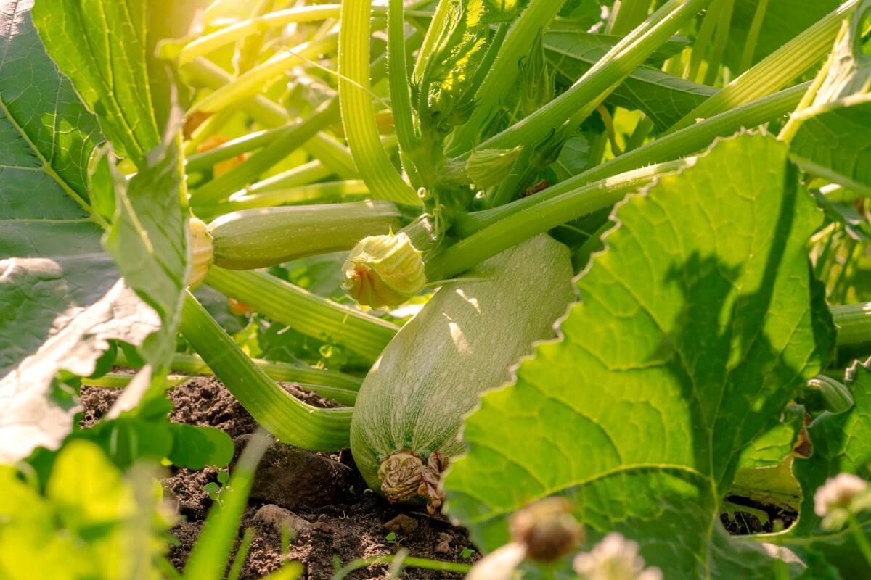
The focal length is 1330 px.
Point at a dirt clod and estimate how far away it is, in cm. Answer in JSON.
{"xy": [297, 478], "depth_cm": 90.6}
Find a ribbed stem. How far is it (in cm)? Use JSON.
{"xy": [652, 154], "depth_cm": 91.9}
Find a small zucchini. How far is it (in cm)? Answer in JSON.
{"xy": [453, 365], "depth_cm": 90.1}
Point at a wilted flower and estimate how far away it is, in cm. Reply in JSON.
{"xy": [384, 270], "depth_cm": 87.9}
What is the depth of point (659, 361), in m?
0.703
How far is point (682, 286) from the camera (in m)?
0.705
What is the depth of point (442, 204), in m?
0.958
